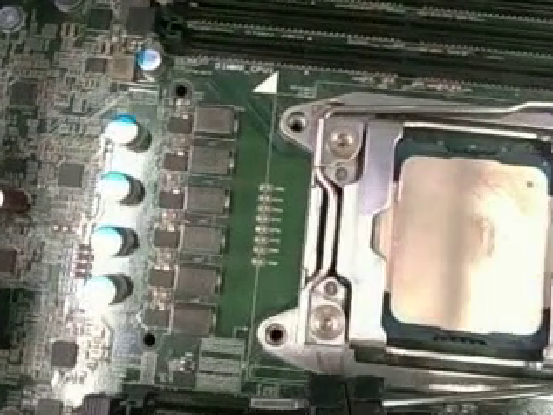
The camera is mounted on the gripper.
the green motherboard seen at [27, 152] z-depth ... 186 mm.
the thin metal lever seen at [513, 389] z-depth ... 178 mm.
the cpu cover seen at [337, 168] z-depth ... 181 mm.
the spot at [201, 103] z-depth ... 186 mm.
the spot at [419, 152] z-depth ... 181 mm.
